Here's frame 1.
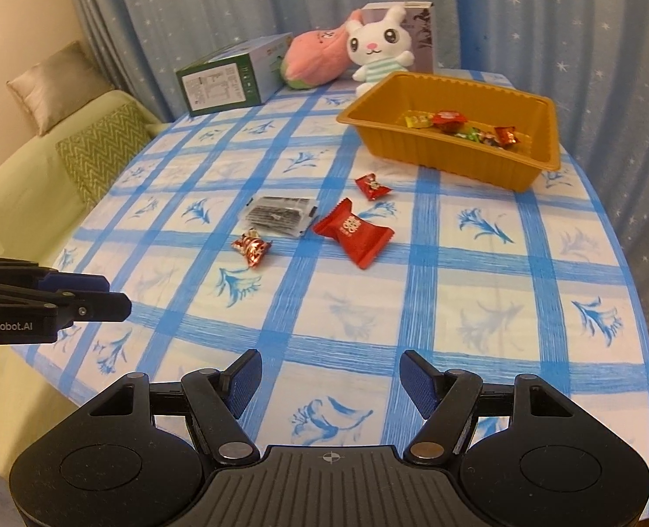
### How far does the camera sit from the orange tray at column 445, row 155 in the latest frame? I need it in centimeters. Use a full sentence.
The scene depth at the orange tray at column 445, row 155 in the latest frame is 35.7 cm.

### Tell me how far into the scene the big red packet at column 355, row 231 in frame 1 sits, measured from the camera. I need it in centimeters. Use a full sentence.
The big red packet at column 355, row 231 in frame 1 sits 30.8 cm from the camera.

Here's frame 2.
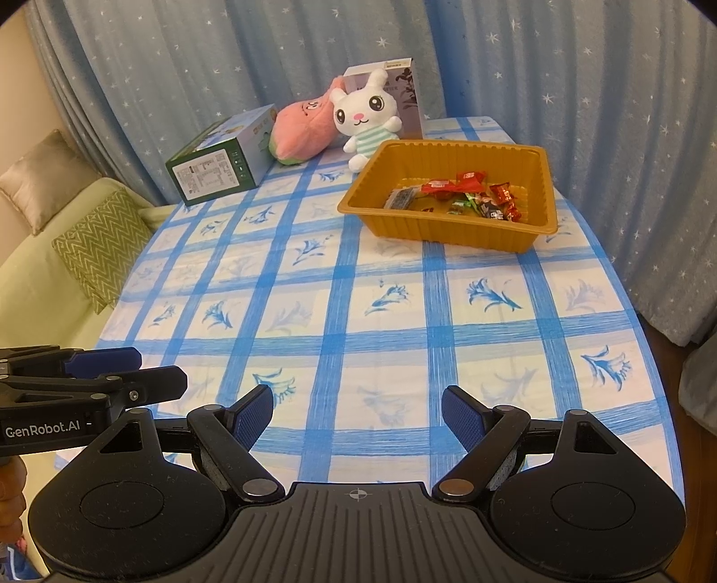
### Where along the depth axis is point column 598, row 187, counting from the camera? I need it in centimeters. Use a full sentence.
From the lens, point column 598, row 187 is about 71.2 cm away.

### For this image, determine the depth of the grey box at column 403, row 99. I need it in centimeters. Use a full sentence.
The scene depth at the grey box at column 403, row 99 is 55.6 cm.

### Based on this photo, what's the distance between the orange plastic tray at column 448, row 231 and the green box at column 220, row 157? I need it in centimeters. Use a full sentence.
The distance of the orange plastic tray at column 448, row 231 from the green box at column 220, row 157 is about 51.0 cm.

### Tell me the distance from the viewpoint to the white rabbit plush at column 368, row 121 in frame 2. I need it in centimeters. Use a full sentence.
The estimated depth of the white rabbit plush at column 368, row 121 in frame 2 from the camera is 53.3 cm.

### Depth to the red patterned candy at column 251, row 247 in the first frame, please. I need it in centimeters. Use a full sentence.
Seen from the camera, the red patterned candy at column 251, row 247 in the first frame lies at a depth of 33.3 cm.

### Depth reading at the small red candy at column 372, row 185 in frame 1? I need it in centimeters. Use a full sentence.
The small red candy at column 372, row 185 in frame 1 has a depth from the camera of 36.3 cm.

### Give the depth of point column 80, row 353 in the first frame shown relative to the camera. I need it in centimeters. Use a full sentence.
The distance between the lens and point column 80, row 353 in the first frame shown is 29.5 cm.

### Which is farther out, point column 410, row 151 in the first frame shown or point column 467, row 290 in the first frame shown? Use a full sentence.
Between point column 410, row 151 in the first frame shown and point column 467, row 290 in the first frame shown, the greater distance from the camera belongs to point column 410, row 151 in the first frame shown.

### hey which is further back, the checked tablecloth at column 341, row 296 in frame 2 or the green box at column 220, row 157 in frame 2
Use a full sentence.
Ranking the checked tablecloth at column 341, row 296 in frame 2 and the green box at column 220, row 157 in frame 2 by depth, the farther comes out as the green box.

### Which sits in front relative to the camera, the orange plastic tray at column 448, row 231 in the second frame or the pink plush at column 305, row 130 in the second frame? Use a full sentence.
Checking the orange plastic tray at column 448, row 231 in the second frame against the pink plush at column 305, row 130 in the second frame, the one with less depth is the orange plastic tray.

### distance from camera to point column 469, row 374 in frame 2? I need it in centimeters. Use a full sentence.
From where the picture was taken, point column 469, row 374 in frame 2 is about 30.9 cm away.

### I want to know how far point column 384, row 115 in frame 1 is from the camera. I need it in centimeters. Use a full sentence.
The z-distance from the camera to point column 384, row 115 in frame 1 is 45.9 cm.

